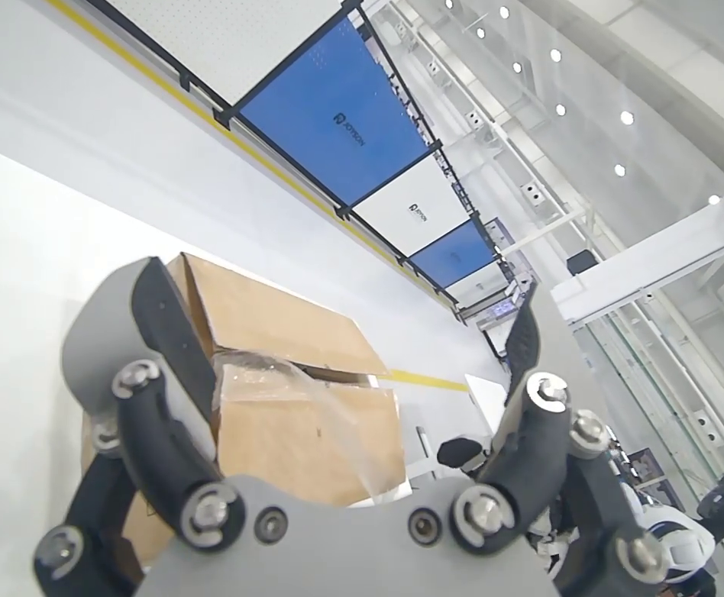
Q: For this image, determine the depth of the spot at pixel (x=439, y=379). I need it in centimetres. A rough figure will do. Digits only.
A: 373
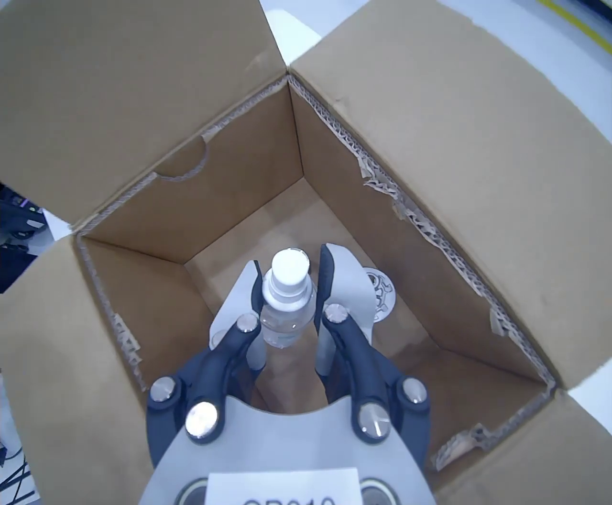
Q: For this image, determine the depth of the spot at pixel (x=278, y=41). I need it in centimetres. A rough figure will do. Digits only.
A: 41
